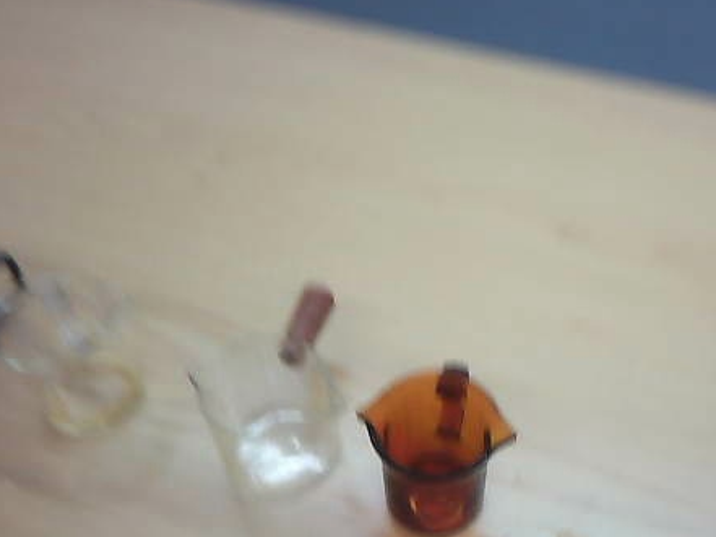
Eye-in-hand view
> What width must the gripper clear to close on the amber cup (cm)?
about 6.1 cm
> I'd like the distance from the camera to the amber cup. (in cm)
about 35.6 cm
